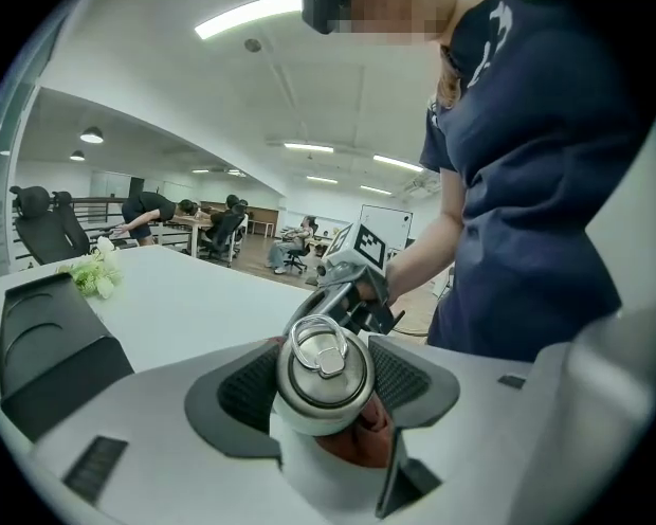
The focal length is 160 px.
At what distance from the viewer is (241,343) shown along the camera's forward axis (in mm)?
233

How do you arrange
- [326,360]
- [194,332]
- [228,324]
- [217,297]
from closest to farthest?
[326,360]
[194,332]
[228,324]
[217,297]

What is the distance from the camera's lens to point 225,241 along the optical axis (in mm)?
2367

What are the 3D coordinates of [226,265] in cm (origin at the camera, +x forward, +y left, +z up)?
(267.8, 188.4, -4.9)

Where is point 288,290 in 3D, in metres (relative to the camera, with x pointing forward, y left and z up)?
(0.498, 0.127, -0.090)

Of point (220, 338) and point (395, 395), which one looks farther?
point (220, 338)

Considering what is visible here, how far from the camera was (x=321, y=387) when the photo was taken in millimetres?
85

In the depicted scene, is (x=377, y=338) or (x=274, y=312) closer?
(x=377, y=338)

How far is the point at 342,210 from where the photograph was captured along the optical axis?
5.735m

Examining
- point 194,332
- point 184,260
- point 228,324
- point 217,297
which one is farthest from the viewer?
point 184,260

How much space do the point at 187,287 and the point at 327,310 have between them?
40.0 cm

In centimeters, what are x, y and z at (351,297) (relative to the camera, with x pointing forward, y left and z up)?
(19.2, -2.9, -4.4)

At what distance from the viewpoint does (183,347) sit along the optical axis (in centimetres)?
17.5

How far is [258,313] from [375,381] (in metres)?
0.309

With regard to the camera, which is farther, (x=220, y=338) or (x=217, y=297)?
(x=217, y=297)

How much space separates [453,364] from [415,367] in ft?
0.063

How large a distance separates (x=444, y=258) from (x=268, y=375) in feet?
1.040

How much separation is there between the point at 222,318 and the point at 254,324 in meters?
0.068

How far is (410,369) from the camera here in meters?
0.070

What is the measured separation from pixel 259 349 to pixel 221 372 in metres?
0.030

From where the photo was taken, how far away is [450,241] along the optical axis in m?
0.256

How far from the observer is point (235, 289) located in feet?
1.336

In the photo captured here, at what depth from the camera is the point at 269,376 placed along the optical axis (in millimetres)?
89
